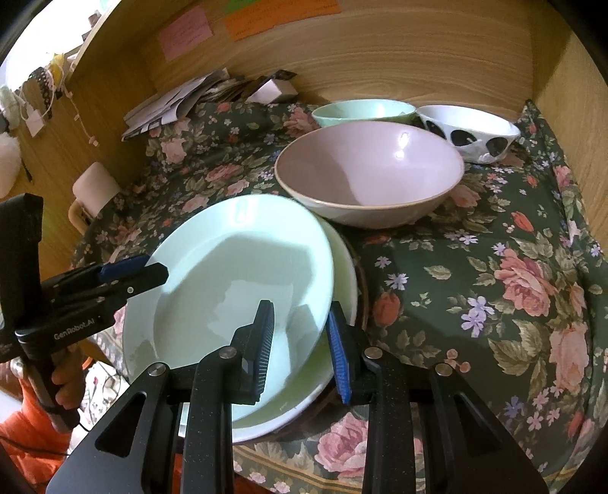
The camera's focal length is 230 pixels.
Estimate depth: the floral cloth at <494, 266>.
12.9 cm.
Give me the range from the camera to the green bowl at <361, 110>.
31.8 cm.
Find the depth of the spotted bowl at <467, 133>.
17.4 cm.
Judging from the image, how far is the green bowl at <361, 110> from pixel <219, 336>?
36.7 cm.
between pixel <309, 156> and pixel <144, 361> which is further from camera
Pixel <309, 156>.
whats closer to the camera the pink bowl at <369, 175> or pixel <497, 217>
Pixel <497, 217>.
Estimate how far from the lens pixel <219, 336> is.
14.3 cm.
